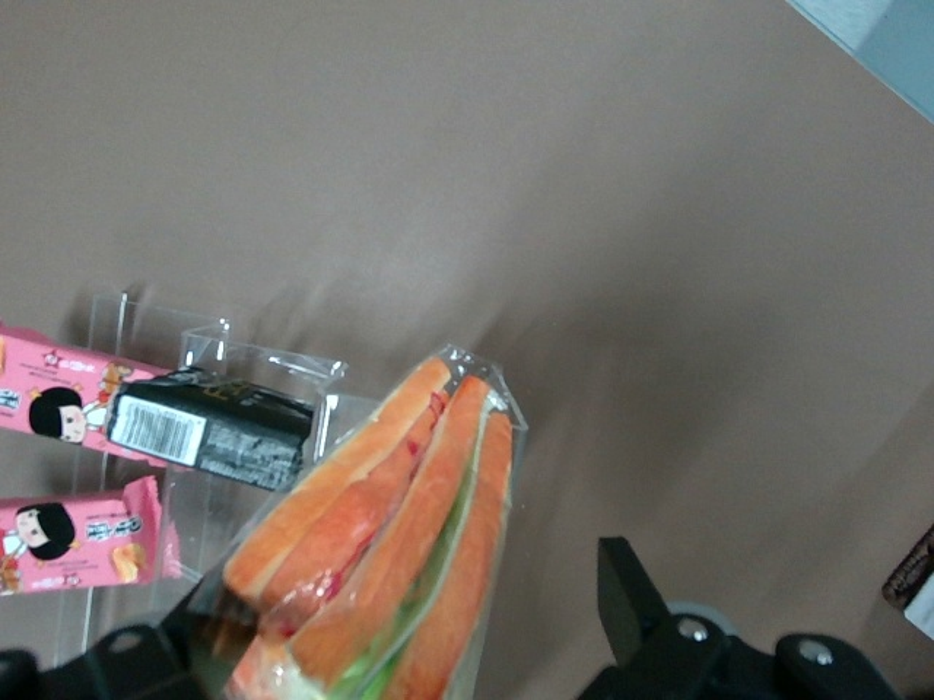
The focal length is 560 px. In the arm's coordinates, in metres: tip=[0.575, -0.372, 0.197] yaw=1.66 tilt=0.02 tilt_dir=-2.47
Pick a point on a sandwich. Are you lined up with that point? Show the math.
Sandwich: at (396, 540)
Spot straight below the gripper: (438, 543)
Gap right in the picture ≈ -0.008 m
Gap up in the picture ≈ 0.013 m
Picture right, in the arm's axes = (cos(yaw), sin(yaw)) = (cos(1.66), sin(1.66)) = (-0.089, 0.996)
Picture up, in the arm's axes = (-sin(yaw), cos(yaw)) = (-0.996, -0.089)
Move = gap right * picture right + gap up * picture up = -0.008 * (-0.089, 0.996) + 0.013 * (-0.996, -0.089) = (-0.012, -0.009) m
Goal = tip + move = (0.575, -0.372) + (-0.012, -0.009) = (0.563, -0.381) m
Length of the move = sqrt((-0.012)^2 + (-0.009)^2) = 0.015 m
Lined up (within 0.02 m)? 0.015 < 0.02, so yes
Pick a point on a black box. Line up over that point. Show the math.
Black box: at (213, 422)
Spot straight below the gripper: (438, 543)
Gap right in the picture ≈ -0.090 m
Gap up in the picture ≈ 0.021 m
Picture right, in the arm's axes = (cos(yaw), sin(yaw)) = (cos(1.66), sin(1.66)) = (-0.089, 0.996)
Picture up, in the arm's axes = (-sin(yaw), cos(yaw)) = (-0.996, -0.089)
Move = gap right * picture right + gap up * picture up = -0.090 * (-0.089, 0.996) + 0.021 * (-0.996, -0.089) = (-0.013, -0.092) m
Goal = tip + move = (0.575, -0.372) + (-0.013, -0.092) = (0.562, -0.464) m
Length of the move = sqrt((-0.013)^2 + (-0.092)^2) = 0.093 m
Lined up to begin with (within 0.02 m)? 0.093 >= 0.02, so no
